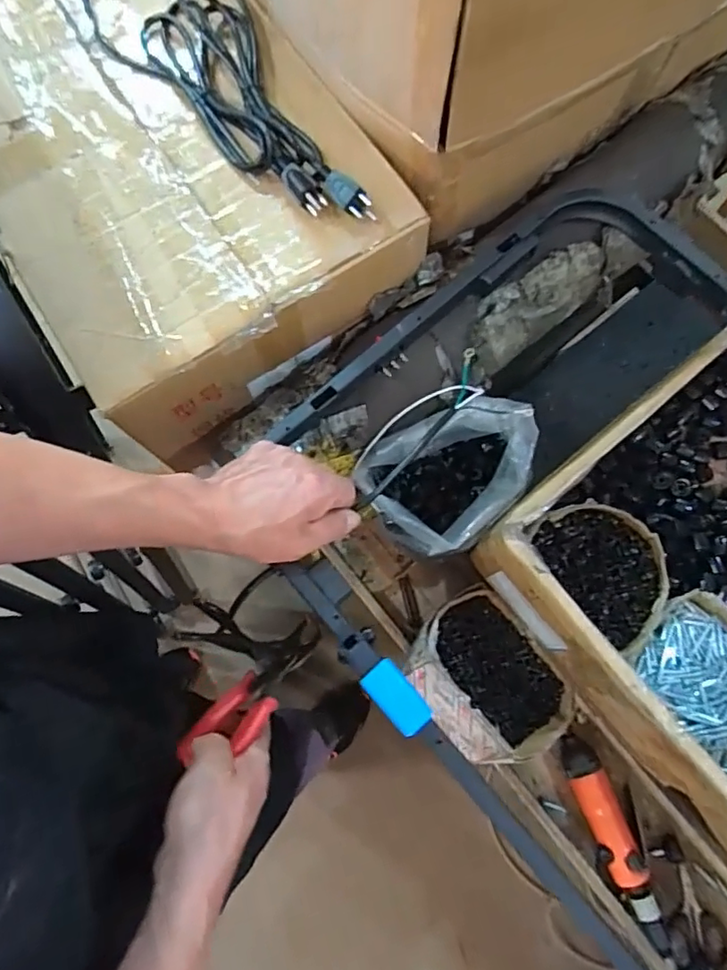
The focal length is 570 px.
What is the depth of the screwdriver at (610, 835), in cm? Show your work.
Opposite edges: (571, 732), (671, 964)
Actual span across the view ≈ 28.4 cm
Span in the image = sqrt((671 - 571)^2 + (964 - 732)^2) = 253 px
Depth = focal length * actual span / span in the image = 570 * 28.4 / 253 = 64.0 cm
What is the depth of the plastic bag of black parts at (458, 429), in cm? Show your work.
Opposite edges: (360, 493), (534, 409)
Actual span across the view ≈ 20.8 cm
Span in the image = sqrt((534 - 360)^2 + (493 - 409)^2) = 193 px
Depth = focal length * actual span / span in the image = 570 * 20.8 / 193 = 61.4 cm
